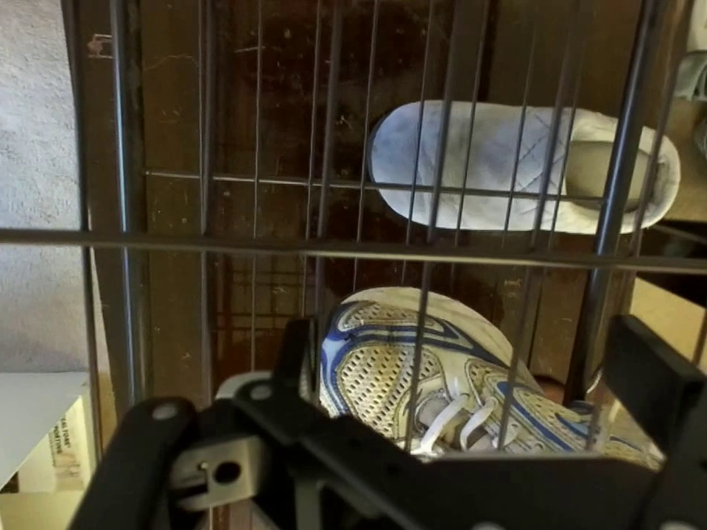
distance from the spot at pixel (143, 277) to the spot at pixel (148, 352)?
1: 30.2 cm
2: 6.9 cm
3: 14.4 cm
4: 63.3 cm
2
farther from camera: the spot at pixel (184, 171) or the spot at pixel (15, 447)?
1: the spot at pixel (15, 447)
2: the spot at pixel (184, 171)
1
Of the spot at pixel (342, 458) and the spot at pixel (148, 352), which has the smaller depth?
1: the spot at pixel (342, 458)
2: the spot at pixel (148, 352)
1
Which has the larger distance to the camera, the spot at pixel (6, 32) or the spot at pixel (526, 497)?
1: the spot at pixel (526, 497)
2: the spot at pixel (6, 32)
2
How far away does the spot at pixel (143, 277) sit from the point where this was shot?
1: 45.4 cm
2: 99.1 cm
3: 67.1 cm
4: 146.4 cm
1
